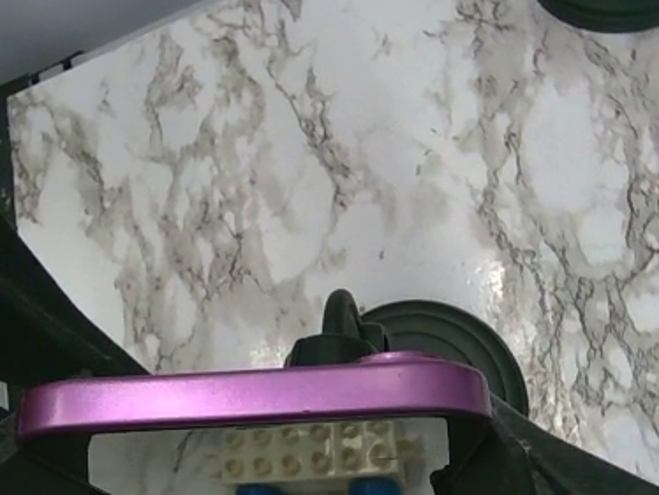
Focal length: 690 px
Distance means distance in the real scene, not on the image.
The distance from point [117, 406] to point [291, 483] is 47 millimetres.
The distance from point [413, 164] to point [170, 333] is 176 millimetres.
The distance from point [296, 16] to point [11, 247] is 353 millimetres.
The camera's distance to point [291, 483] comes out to 129 millimetres.
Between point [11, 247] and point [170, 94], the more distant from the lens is point [170, 94].
